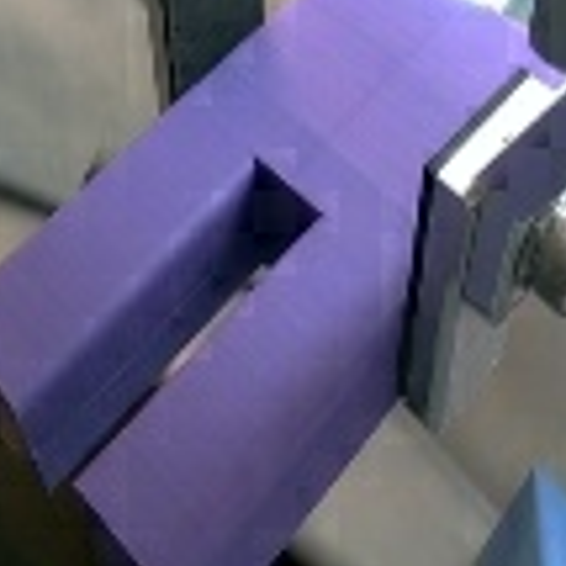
**Question:** depth of pixel [34, 357]
Measure in inches. Leave out the unit.
**Answer:** 4.5

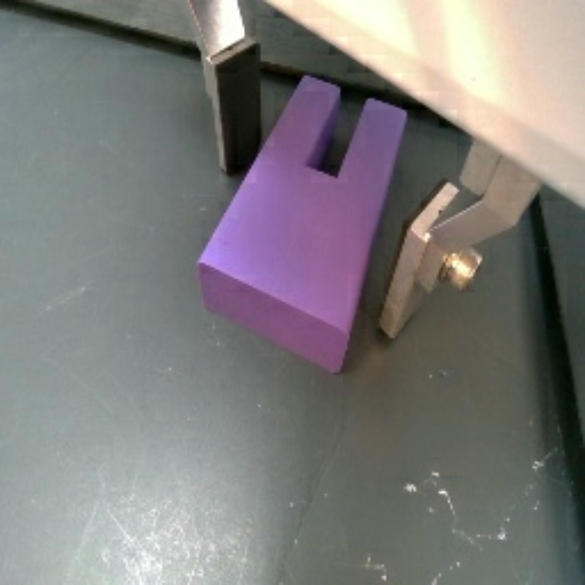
**Question:** depth of pixel [430, 245]
Measure in inches. Leave out the unit.
**Answer:** 4.0

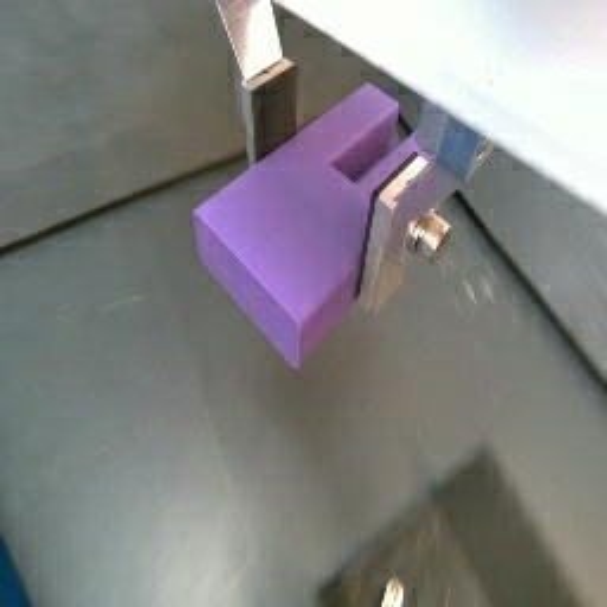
**Question:** depth of pixel [252, 551]
Measure in inches. Leave out the unit.
**Answer:** 8.1

